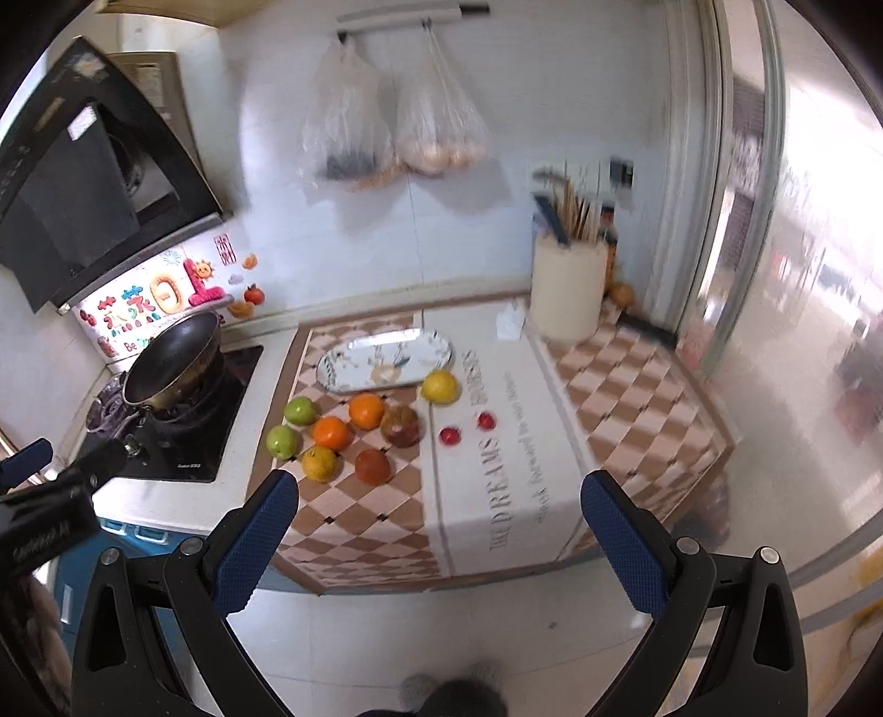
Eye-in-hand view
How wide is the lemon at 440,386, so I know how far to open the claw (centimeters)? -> 6 cm
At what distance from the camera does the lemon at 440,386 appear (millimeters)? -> 574 mm
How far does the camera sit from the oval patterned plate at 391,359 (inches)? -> 28 in
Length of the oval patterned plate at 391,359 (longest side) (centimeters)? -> 28 cm
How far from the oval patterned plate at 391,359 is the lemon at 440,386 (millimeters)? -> 171 mm
